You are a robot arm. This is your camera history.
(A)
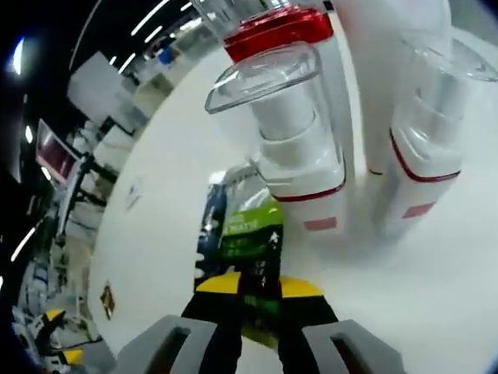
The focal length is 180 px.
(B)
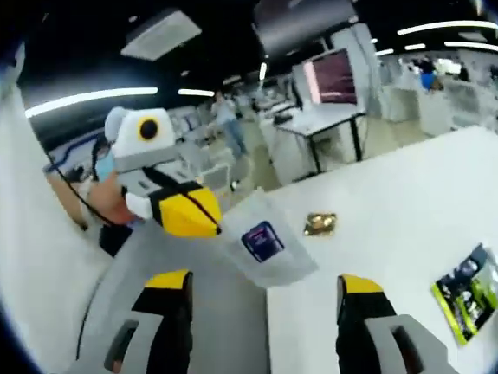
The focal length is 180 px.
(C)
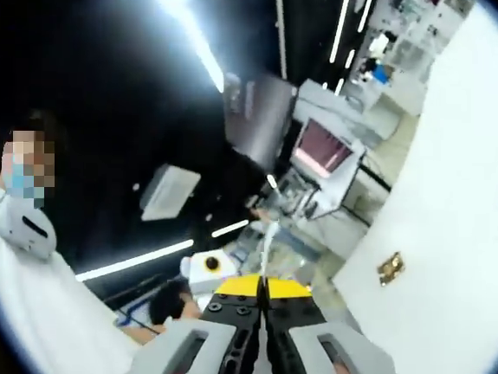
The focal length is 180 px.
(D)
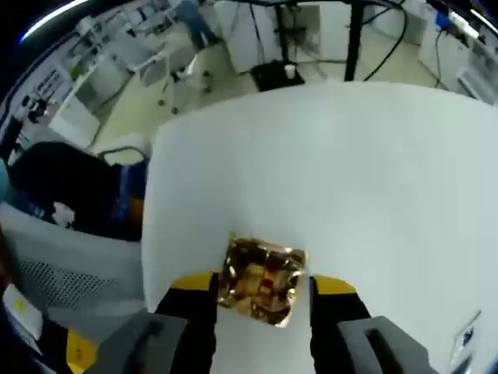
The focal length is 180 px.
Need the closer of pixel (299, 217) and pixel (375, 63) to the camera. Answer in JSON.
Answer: {"estimate": "pixel (299, 217)"}
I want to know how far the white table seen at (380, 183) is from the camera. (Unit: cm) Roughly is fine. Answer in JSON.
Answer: {"estimate_cm": 13}
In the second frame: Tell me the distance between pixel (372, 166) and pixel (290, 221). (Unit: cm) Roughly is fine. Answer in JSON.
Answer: {"estimate_cm": 30}
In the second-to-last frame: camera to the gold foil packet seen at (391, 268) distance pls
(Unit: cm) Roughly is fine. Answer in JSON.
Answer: {"estimate_cm": 25}
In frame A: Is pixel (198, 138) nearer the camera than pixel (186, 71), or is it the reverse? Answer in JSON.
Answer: {"estimate": "pixel (198, 138)"}
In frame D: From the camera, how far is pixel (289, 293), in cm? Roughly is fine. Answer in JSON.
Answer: {"estimate_cm": 12}
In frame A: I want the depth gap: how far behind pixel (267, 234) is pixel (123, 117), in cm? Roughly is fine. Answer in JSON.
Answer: {"estimate_cm": 289}
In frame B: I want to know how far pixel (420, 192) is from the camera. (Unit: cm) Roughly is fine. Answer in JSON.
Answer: {"estimate_cm": 27}
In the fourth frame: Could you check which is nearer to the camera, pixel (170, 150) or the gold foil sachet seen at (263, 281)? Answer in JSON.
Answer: {"estimate": "gold foil sachet seen at (263, 281)"}
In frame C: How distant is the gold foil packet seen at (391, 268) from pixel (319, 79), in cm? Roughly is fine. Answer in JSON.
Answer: {"estimate_cm": 554}
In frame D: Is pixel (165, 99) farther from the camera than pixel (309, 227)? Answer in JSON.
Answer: {"estimate": true}
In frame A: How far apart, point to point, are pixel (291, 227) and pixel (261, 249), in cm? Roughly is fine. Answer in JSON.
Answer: {"estimate_cm": 3}
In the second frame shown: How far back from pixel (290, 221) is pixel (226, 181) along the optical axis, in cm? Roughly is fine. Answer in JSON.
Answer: {"estimate_cm": 143}
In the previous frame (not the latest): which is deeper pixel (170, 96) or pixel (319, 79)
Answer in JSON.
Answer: {"estimate": "pixel (319, 79)"}
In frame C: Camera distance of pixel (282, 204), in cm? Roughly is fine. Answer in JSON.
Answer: {"estimate_cm": 527}
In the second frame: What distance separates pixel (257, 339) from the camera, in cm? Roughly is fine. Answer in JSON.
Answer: {"estimate_cm": 19}
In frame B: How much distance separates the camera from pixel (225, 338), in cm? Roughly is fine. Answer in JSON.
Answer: {"estimate_cm": 20}
